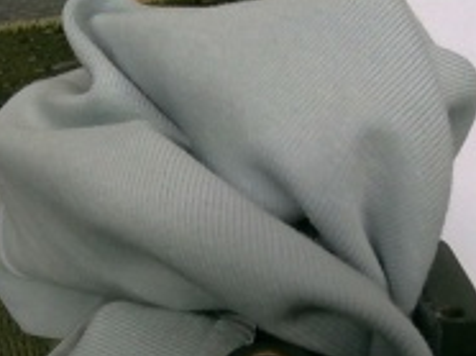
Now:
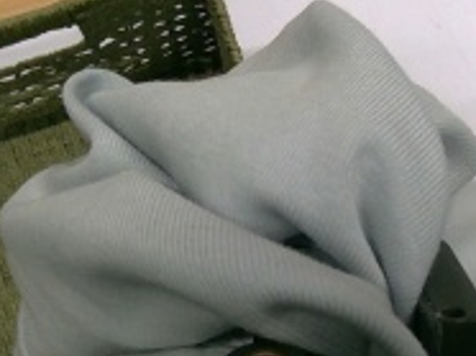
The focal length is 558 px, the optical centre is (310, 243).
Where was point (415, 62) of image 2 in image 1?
out of view
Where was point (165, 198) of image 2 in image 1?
moved
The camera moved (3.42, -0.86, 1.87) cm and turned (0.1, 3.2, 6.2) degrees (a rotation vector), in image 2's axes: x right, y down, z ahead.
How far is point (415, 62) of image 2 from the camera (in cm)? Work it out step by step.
Same point in image 1: out of view, so can't triangulate
Depth ≈ 44.8 cm
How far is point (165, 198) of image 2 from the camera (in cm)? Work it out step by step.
Same point in image 1: it moved, so can't triangulate
Depth ≈ 8.3 cm
